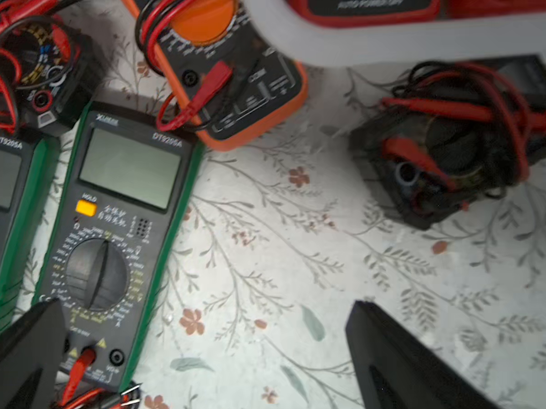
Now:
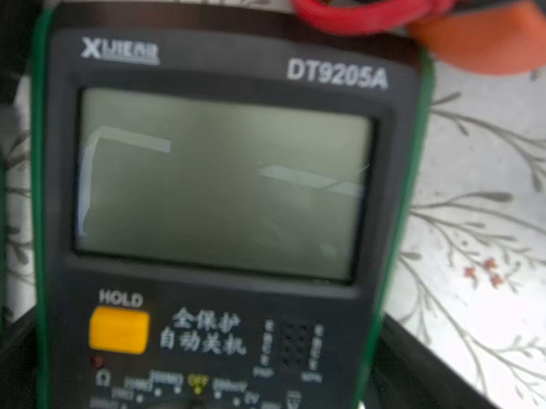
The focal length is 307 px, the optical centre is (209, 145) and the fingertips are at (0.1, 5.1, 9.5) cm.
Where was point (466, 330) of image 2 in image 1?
[231, 265]
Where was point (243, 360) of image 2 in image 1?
[124, 229]
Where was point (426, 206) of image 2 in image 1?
[218, 203]
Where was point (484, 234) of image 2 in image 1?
[242, 220]
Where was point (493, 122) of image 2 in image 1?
[249, 174]
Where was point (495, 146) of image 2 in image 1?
[249, 184]
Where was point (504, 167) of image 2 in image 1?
[251, 193]
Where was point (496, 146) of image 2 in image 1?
[249, 184]
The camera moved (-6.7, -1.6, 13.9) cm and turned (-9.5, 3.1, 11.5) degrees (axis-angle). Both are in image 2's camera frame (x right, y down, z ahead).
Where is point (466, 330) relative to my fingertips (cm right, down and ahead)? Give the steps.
Match in image 1: (231, 265)
Lens distortion: small
Without the rotation = (231, 265) rotated by (9.5, -3.1, -11.5) degrees = (231, 205)
Parallax in x = 231 - 466 = -235 px
Pixels from centre = 231 - 209 = 22 px
Depth = (focal length * move right - pixels from centre * move ahead) / parallax = (307 * (-6.7) - 22 * 13.9) / (-235) = (-2056.9 - 305.8) / (-235) = -2362.7 / (-235) = 10.1 cm
Right of the camera ~ 8.5 cm
Down from the camera ~ 5.7 cm
From the fingertips = (right, down, depth) - fingertips = (8.5, 5.7, 10.1) - (0.1, 5.1, 9.5) = (8.4, 0.6, 0.6) cm
Would closing now pinch that exact spot? no
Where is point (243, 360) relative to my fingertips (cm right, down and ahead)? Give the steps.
Match in image 1: (124, 229)
Lens distortion: small
Without the rotation = (124, 229) rotated by (9.5, -3.1, -11.5) degrees = (122, 194)
Parallax in y = 194 - 360 = -166 px
Pixels from centre = 194 - 145 = 49 px
Depth = (focal length * move down - pixels from centre * move ahead) / parallax = (307 * (-1.6) - 49 * 13.9) / (-166) = (-491.2 - 681.1) / (-166) = -1172.3 / (-166) = 7.1 cm
Right of the camera ~ 0.8 cm
Down from the camera ~ 4.6 cm
From the fingertips = (right, down, depth) - fingertips = (0.8, 4.6, 7.1) - (0.1, 5.1, 9.5) = (0.7, -0.5, -2.4) cm
Would closing now pinch that exact spot? maybe
